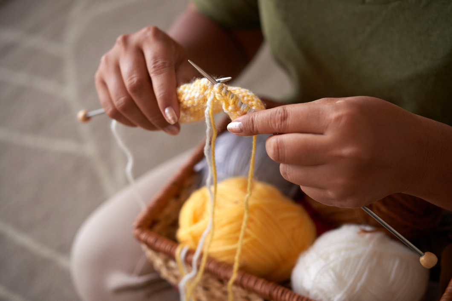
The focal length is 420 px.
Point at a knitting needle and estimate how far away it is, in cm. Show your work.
Position in the image: (93, 113)
Edge pixels: (76, 118), (231, 77)
Apparent size = √((231 - 76)² + (118 - 77)²) = 160 px
True size ≈ 19.7 cm
Distance from the camera = focal length · true size / apparent size = 420 · 19.7 / 160 = 51.7 cm
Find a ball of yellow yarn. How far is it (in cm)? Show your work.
Position in the image: (261, 233)
Edge pixels: (182, 208), (309, 245)
Apparent size = √((309 - 182)² + (245 - 208)²) = 132 px
True size ≈ 16.1 cm
Distance from the camera = focal length · true size / apparent size = 420 · 16.1 / 132 = 51.2 cm
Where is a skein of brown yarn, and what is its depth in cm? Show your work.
Position in the image: (389, 210)
Edge pixels: (306, 201), (441, 217)
Apparent size = √((441 - 306)² + (217 - 201)²) = 136 px
True size ≈ 15.3 cm
Distance from the camera = focal length · true size / apparent size = 420 · 15.3 / 136 = 47.2 cm
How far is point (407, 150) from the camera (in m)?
0.349
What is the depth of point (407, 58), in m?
0.485
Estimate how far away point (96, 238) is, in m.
0.599
